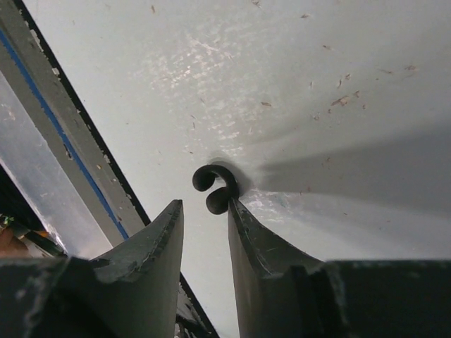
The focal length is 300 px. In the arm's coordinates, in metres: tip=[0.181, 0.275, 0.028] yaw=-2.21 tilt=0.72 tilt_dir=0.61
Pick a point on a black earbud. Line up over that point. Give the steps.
Black earbud: pixel (209, 172)
Where the gripper would land: (223, 190)
Error right in the image: about -0.010 m
Error up in the image: about 0.006 m
Image right, in the arm's axes = (cos(yaw), sin(yaw)) = (cos(-2.21), sin(-2.21)) = (-0.597, -0.803)
Image up, in the arm's axes = (-sin(yaw), cos(yaw)) = (0.803, -0.597)
Move = error right * image right + error up * image up = -0.010 * (-0.597, -0.803) + 0.006 * (0.803, -0.597) = (0.011, 0.004) m
Target = tip + move = (0.181, 0.275) + (0.011, 0.004) = (0.192, 0.279) m
Distance to move = sqrt(0.011^2 + 0.004^2) = 0.012 m
Already lined up (within 0.02 m)? 0.012 < 0.02, so yes
